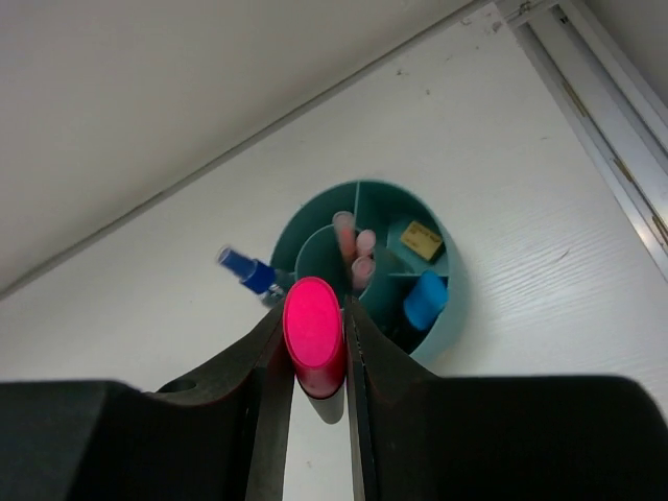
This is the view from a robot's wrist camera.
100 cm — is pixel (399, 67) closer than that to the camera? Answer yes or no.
Yes
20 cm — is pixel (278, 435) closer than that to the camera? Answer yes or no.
Yes
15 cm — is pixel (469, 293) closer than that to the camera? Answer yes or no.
No
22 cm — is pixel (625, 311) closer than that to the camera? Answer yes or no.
No
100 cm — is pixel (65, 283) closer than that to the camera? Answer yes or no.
Yes
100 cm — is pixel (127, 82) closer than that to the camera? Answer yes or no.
Yes
